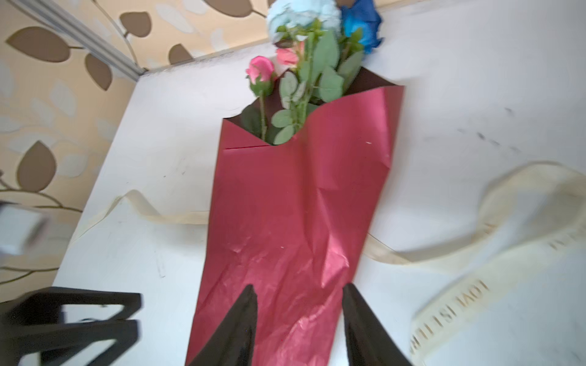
**Work out how far the cream printed ribbon located at (496, 276) is from the camera's viewpoint. Reply in plain English.**
The depth of the cream printed ribbon located at (496, 276) is 18.9 cm.

**Relative to my gripper, is the cream printed ribbon located at (496, 276) on the left or the right? Reply in plain English.**
To grasp the cream printed ribbon located at (496, 276), the jaws have to slide right.

